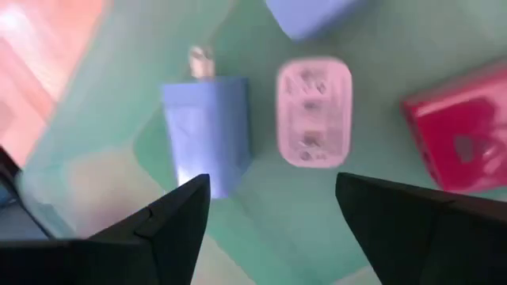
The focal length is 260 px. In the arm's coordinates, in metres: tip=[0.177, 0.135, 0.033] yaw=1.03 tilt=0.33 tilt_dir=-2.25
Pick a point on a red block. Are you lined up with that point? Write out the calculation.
Red block: at (459, 138)
Going straight down, the gripper lands at: (297, 148)
Offset right in the picture ~ 0.069 m
Offset up in the picture ~ 0.021 m
Picture right, in the arm's axes = (cos(yaw), sin(yaw)) = (cos(1.03), sin(1.03)) = (0.515, 0.857)
Picture up, in the arm's axes = (-sin(yaw), cos(yaw)) = (-0.857, 0.515)
Move = offset right * picture right + offset up * picture up = 0.069 * (0.515, 0.857) + 0.021 * (-0.857, 0.515) = (0.018, 0.070) m
Target = tip + move = (0.177, 0.135) + (0.018, 0.070) = (0.195, 0.205) m
Distance to move = sqrt(0.018**2 + 0.070**2) = 0.072 m
Lined up (within 0.02 m)? 0.072 >= 0.02, so no
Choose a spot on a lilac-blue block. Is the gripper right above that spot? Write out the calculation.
Lilac-blue block: at (207, 138)
Going straight down, the gripper lands at: (297, 148)
Offset right in the picture ~ -0.033 m
Offset up in the picture ~ 0.016 m
Picture right, in the arm's axes = (cos(yaw), sin(yaw)) = (cos(1.03), sin(1.03)) = (0.515, 0.857)
Picture up, in the arm's axes = (-sin(yaw), cos(yaw)) = (-0.857, 0.515)
Move = offset right * picture right + offset up * picture up = -0.033 * (0.515, 0.857) + 0.016 * (-0.857, 0.515) = (-0.031, -0.020) m
Target = tip + move = (0.177, 0.135) + (-0.031, -0.020) = (0.146, 0.115) m
Distance to move = sqrt((-0.031)**2 + (-0.020)**2) = 0.037 m
Lined up (within 0.02 m)? 0.037 >= 0.02, so no
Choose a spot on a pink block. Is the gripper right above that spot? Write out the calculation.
Pink block: at (314, 123)
Going straight down, the gripper lands at: (297, 148)
Offset right in the picture ~ 0.014 m
Offset up in the picture ~ 0.028 m
Picture right, in the arm's axes = (cos(yaw), sin(yaw)) = (cos(1.03), sin(1.03)) = (0.515, 0.857)
Picture up, in the arm's axes = (-sin(yaw), cos(yaw)) = (-0.857, 0.515)
Move = offset right * picture right + offset up * picture up = 0.014 * (0.515, 0.857) + 0.028 * (-0.857, 0.515) = (-0.017, 0.026) m
Target = tip + move = (0.177, 0.135) + (-0.017, 0.026) = (0.160, 0.161) m
Distance to move = sqrt((-0.017)**2 + 0.026**2) = 0.031 m
Lined up (within 0.02 m)? 0.031 >= 0.02, so no
